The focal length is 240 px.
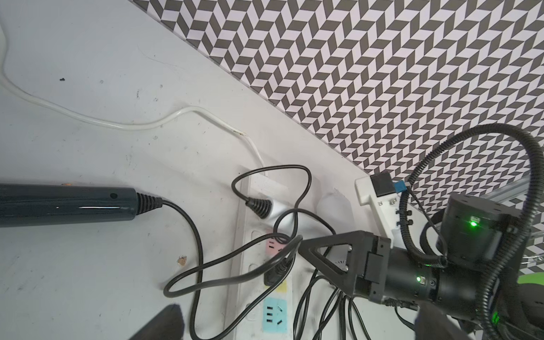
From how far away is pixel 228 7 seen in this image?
18.07 inches

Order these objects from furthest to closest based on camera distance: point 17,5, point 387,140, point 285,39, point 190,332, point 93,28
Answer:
point 387,140
point 285,39
point 93,28
point 17,5
point 190,332

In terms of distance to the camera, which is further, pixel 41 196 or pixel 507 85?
pixel 507 85

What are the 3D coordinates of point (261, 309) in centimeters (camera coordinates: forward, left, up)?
(28.0, 1.2, -15.7)

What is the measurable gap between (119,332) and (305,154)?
42.8cm

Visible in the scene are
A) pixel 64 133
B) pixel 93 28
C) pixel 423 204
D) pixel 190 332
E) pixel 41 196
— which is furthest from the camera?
pixel 423 204

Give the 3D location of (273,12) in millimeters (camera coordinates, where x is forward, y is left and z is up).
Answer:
(455, -5, 278)

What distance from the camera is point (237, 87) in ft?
1.76

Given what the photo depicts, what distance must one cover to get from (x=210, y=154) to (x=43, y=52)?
233 millimetres

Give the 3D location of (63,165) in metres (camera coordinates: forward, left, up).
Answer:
(0.268, 0.222, 0.004)

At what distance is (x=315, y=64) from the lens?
0.51 m

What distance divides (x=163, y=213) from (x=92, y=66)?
227mm

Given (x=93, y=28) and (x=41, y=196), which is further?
(x=93, y=28)

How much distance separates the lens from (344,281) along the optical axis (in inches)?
9.85

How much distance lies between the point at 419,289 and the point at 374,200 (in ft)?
0.33

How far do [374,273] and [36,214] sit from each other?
313 millimetres

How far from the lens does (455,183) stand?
737 millimetres

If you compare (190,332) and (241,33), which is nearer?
(190,332)

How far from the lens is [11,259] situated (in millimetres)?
211

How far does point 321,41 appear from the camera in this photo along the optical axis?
1.580 ft

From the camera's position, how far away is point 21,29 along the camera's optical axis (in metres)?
0.32

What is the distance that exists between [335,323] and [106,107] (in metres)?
0.44

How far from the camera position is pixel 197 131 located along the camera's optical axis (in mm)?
401
